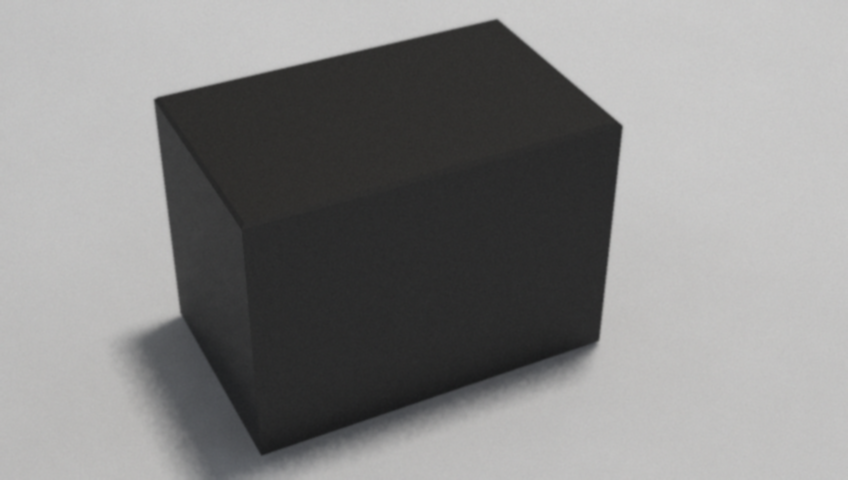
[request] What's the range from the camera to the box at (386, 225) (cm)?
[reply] In this image, the depth of the box at (386, 225) is roughly 25.0 centimetres.
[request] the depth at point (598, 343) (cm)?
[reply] Point (598, 343) lies at roughly 29.7 centimetres from the camera.
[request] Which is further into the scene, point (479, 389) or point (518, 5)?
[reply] Of point (479, 389) and point (518, 5), the one sitting further away is point (518, 5).
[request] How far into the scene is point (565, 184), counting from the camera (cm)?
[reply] The range from the camera to point (565, 184) is 26.6 centimetres.
